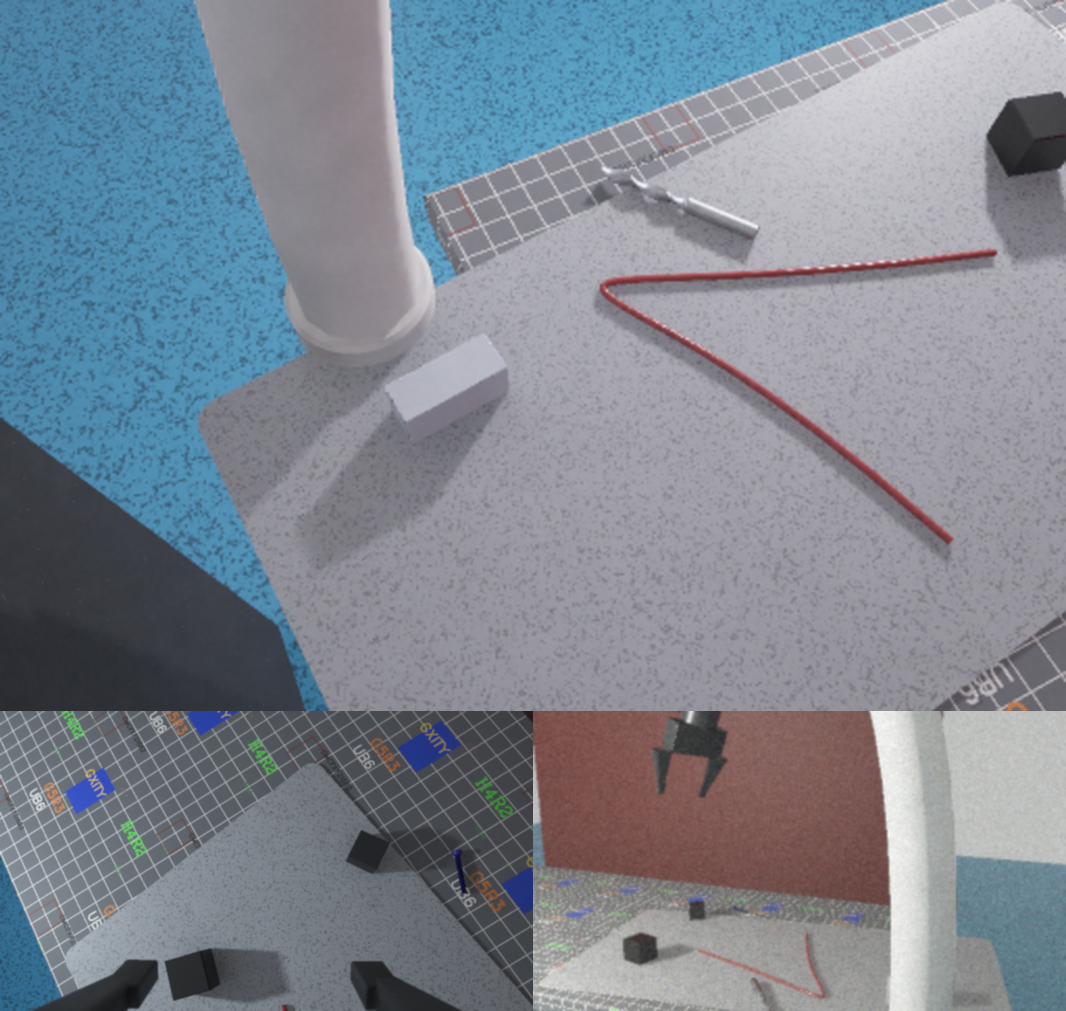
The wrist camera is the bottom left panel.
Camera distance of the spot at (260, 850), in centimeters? 39cm
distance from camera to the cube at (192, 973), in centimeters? 34cm
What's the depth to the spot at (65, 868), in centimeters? 42cm
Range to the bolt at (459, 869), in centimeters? 36cm
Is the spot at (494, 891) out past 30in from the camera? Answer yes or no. no
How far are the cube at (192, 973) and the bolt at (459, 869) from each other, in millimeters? 273mm
